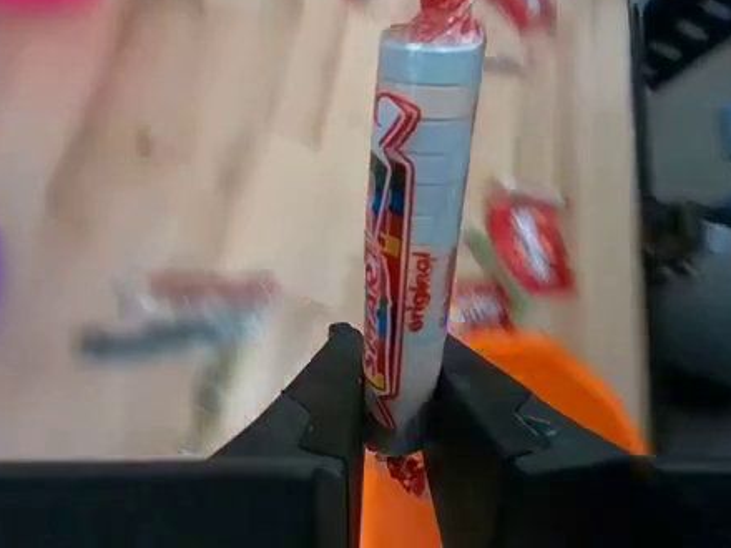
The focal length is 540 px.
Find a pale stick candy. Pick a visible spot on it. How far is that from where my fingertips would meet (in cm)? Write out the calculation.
Where the fingertips would meet: at (392, 348), depth: about 11.0 cm
Pale stick candy: at (412, 200), depth: about 6.9 cm
Ahead = object depth - fingertip depth = 6.9 - 11.0 = -4.1 cm
Right of the fingertips: about -0.1 cm
Down from the fingertips: about -2.6 cm
Distance = sqrt(ahead^2 + right^2 + down^2) = sqrt((-4.1)^2 + (-0.1)^2 + (-2.6)^2) = 4.9 cm
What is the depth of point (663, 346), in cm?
46.9
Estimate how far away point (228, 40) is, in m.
0.448
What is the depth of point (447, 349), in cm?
9.2
